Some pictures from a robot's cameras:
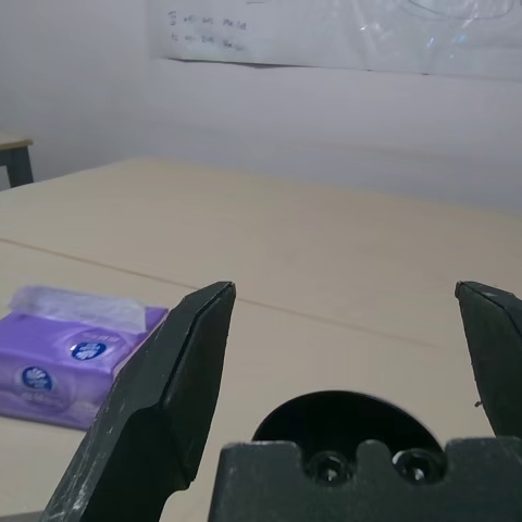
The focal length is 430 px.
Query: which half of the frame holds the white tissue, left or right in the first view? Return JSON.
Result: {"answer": "left"}
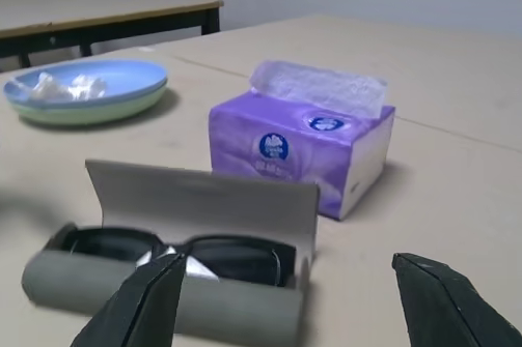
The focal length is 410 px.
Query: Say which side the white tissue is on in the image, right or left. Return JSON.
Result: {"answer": "right"}
